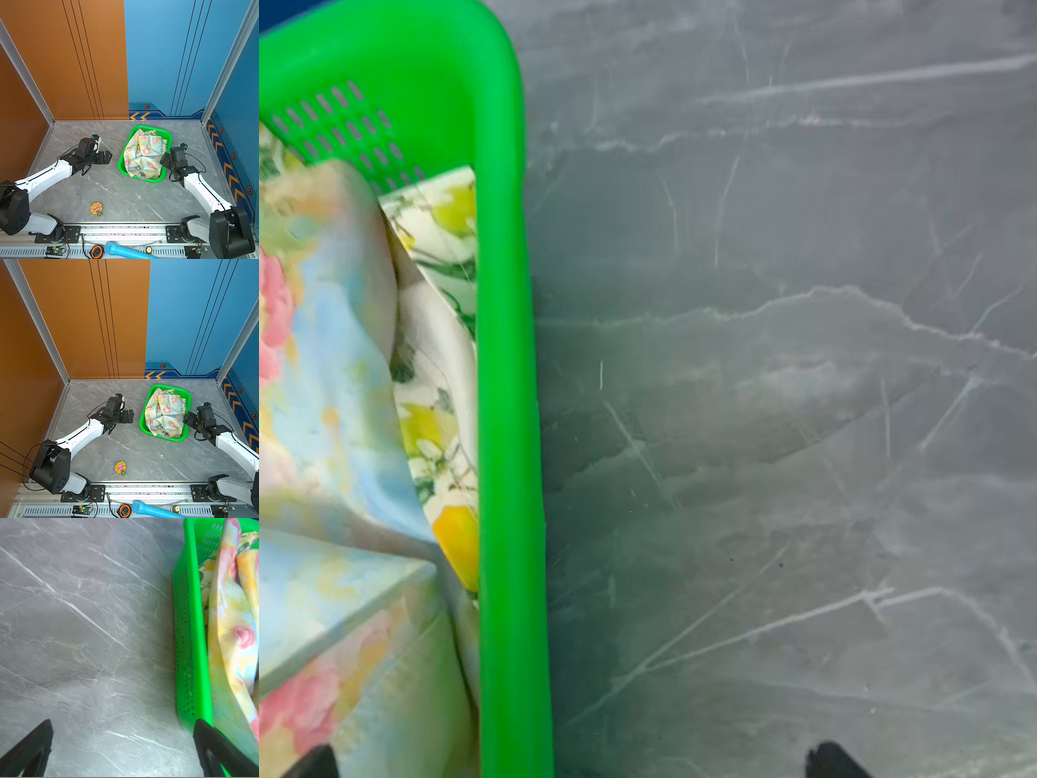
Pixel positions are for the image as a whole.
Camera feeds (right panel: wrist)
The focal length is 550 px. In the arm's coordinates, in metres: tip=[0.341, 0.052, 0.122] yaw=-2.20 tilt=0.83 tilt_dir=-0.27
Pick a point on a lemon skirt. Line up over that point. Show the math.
Lemon skirt: at (440, 394)
Spot straight below the gripper: (677, 704)
Offset right in the picture ≈ -0.058 m
Offset up in the picture ≈ 0.090 m
Picture right, in the arm's axes = (cos(yaw), sin(yaw)) = (cos(-2.20), sin(-2.20)) = (-0.589, -0.808)
Picture up, in the arm's axes = (-sin(yaw), cos(yaw)) = (0.808, -0.589)
Move = offset right × picture right + offset up × picture up = -0.058 × (-0.589, -0.808) + 0.090 × (0.808, -0.589) = (0.107, -0.006) m
New position = tip + move = (0.341, 0.052) + (0.107, -0.006) = (0.448, 0.046) m
Distance to move = √(0.107² + (-0.006)²) = 0.107 m
Already lined up (within 0.02 m)? 0.107 ≥ 0.02, so no
